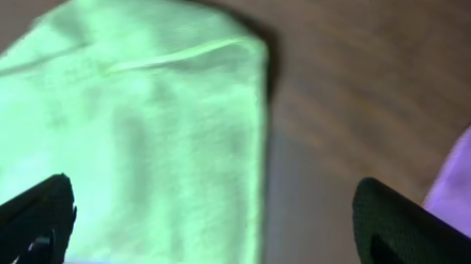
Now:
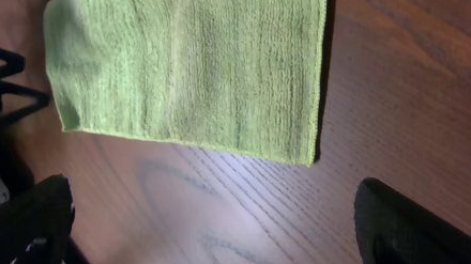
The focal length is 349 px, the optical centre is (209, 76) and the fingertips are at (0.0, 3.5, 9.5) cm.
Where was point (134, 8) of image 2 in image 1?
[49, 109]
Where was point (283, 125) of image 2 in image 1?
[224, 241]
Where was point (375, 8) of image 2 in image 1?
[308, 127]
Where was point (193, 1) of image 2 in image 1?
[121, 108]
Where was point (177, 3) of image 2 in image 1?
[102, 109]
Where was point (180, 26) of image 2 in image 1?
[106, 133]
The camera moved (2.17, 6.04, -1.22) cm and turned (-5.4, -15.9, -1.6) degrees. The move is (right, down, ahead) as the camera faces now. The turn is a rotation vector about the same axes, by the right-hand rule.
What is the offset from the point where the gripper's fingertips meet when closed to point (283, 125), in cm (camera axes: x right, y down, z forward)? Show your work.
Match in image 1: (224, 241)
Lens distortion: small
Without the rotation = (224, 241) rotated by (5.4, 15.9, 1.6) degrees = (318, 211)
Disparity in y = 211 − 125 = 86 px
Pixels from centre = 211 − 76 = 135 px
Depth = (focal length × move down − pixels from centre × move ahead) ÷ disparity = (349 × 6.04 − 135 × (-1.22)) ÷ 86 = (2107.96 − (-164.7)) ÷ 86 = 2272.66 ÷ 86 = 26.4 cm
Right of the camera = (x − centre x) × depth ÷ focal length = (283 − 209) × 26.4 ÷ 349 = 5.6 cm
Down from the camera = (y − centre y) × depth ÷ focal length = (125 − 76) × 26.4 ÷ 349 = 3.7 cm
Offset = (right, down, depth) − fingertips = (5.6, 3.7, 26.4) − (0.0, 3.5, 9.5) = (5.6, 0.2, 16.9) cm
Between the fingers? no
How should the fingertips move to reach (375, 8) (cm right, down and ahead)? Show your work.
Match in image 1: (308, 127)
Lens distortion: small
Without the rotation = (308, 127) rotated by (5.4, 15.9, 1.6) degrees = (422, 102)
Disparity in y = 102 − 8 = 94 px
Pixels from centre = 102 − 76 = 26 px
Depth = (focal length × move down − pixels from centre × move ahead) ÷ disparity = (349 × 6.04 − 26 × (-1.22)) ÷ 94 = (2107.96 − (-31.72)) ÷ 94 = 2139.68 ÷ 94 = 22.8 cm
Right of the camera = (x − centre x) × depth ÷ focal length = (375 − 209) × 22.8 ÷ 349 = 10.8 cm
Down from the camera = (y − centre y) × depth ÷ focal length = (8 − 76) × 22.8 ÷ 349 = -4.4 cm
Offset = (right, down, depth) − fingertips = (10.8, -4.4, 22.8) − (0.0, 3.5, 9.5) = (10.8, -7.9, 13.3) cm
Between the fingers? no
